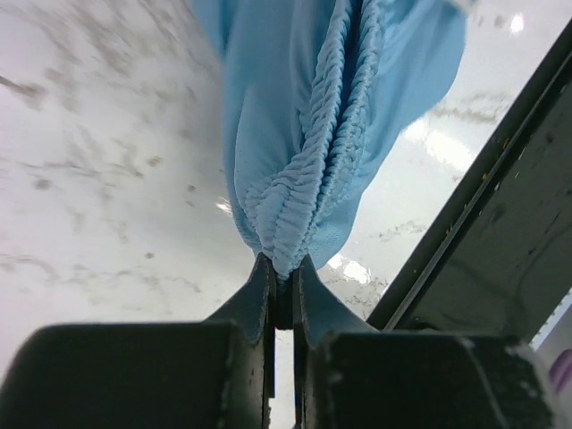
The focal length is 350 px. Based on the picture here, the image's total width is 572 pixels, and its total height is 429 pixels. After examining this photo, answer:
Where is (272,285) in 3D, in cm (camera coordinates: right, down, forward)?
(-0.6, 2.1, 10.6)

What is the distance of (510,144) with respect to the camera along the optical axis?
0.934 feet

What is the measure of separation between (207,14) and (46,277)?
23.6 centimetres

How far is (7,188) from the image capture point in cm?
25.9

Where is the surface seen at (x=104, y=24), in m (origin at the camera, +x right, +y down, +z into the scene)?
(-0.131, -0.134, 0.243)

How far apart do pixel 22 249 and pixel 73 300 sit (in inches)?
2.15

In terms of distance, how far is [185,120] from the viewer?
0.852 feet

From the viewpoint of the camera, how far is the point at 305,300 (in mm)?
91

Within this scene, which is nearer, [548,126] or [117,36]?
[117,36]

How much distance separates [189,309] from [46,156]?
159mm

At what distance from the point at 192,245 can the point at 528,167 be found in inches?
11.12

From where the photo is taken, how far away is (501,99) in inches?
10.85

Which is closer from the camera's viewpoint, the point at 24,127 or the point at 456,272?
the point at 24,127

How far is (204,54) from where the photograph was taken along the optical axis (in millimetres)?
252

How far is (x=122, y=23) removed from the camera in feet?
0.80

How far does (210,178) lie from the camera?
0.884 feet

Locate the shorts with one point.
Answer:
(304, 134)

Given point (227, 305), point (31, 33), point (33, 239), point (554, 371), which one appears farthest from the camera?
point (554, 371)
